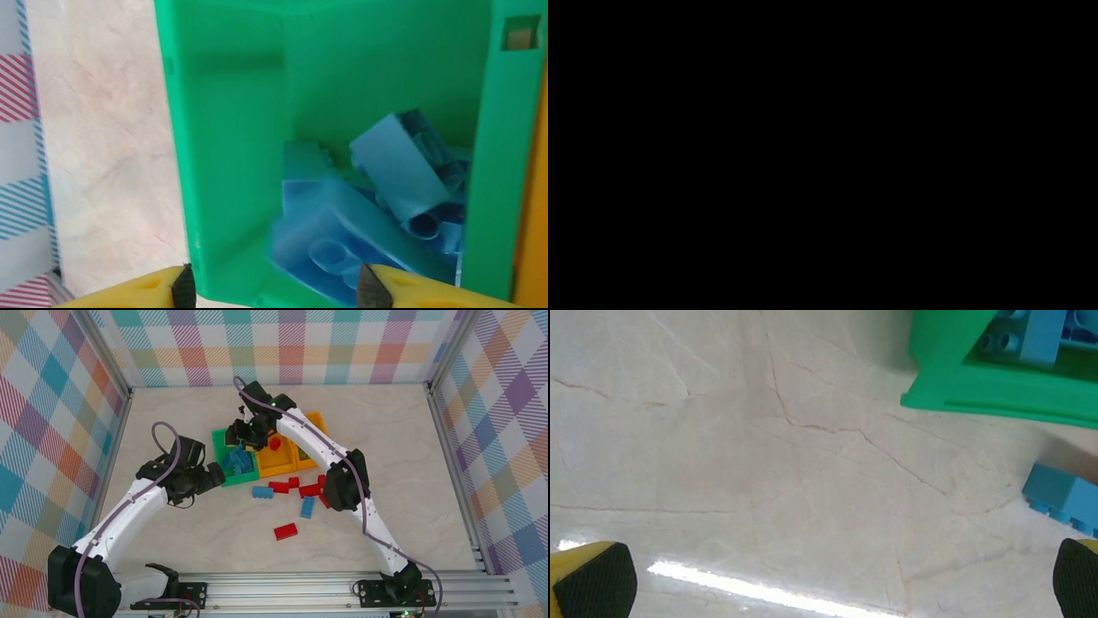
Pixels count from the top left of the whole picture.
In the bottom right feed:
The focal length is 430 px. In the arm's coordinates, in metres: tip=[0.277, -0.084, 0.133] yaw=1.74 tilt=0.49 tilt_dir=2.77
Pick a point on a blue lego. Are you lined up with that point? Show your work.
Blue lego: pixel (1092, 506)
Spot straight below the gripper: (777, 466)
Gap right in the image ≈ 0.151 m
Gap up in the image ≈ -0.023 m
Image right, in the arm's axes = (cos(yaw), sin(yaw)) = (cos(1.74), sin(1.74)) = (-0.168, 0.986)
Image up, in the arm's axes = (-sin(yaw), cos(yaw)) = (-0.986, -0.168)
Move = gap right × image right + gap up × image up = 0.151 × (-0.168, 0.986) + (-0.023) × (-0.986, -0.168) = (-0.003, 0.153) m
Target = tip + move = (0.277, -0.084) + (-0.003, 0.153) = (0.274, 0.069) m
Length of the move = √((-0.003)² + 0.153²) = 0.153 m
Lined up (within 0.02 m)? 0.153 ≥ 0.02, so no
